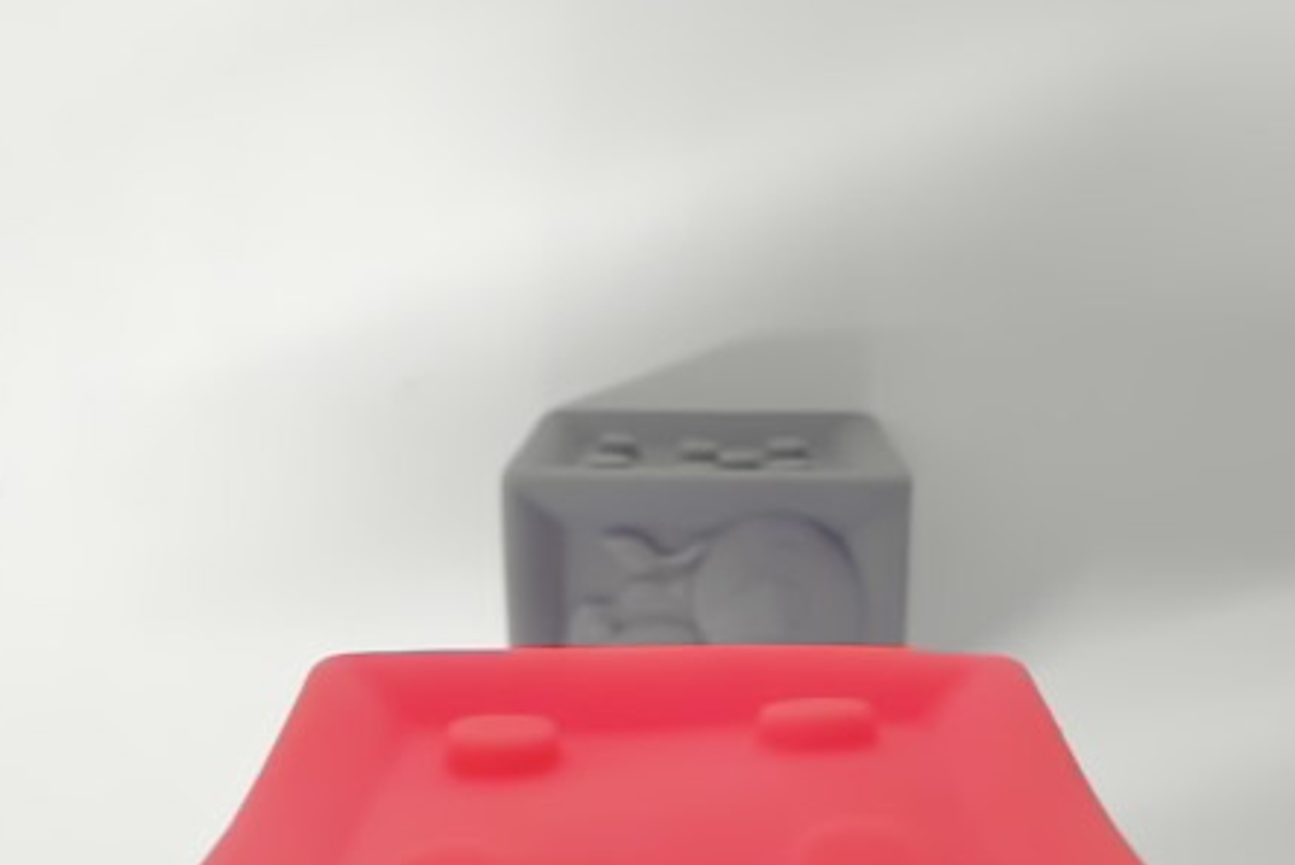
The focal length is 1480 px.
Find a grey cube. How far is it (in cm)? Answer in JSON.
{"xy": [660, 523], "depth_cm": 19.6}
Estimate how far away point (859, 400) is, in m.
0.243
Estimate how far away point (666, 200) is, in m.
0.233
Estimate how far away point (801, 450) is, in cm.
23.0
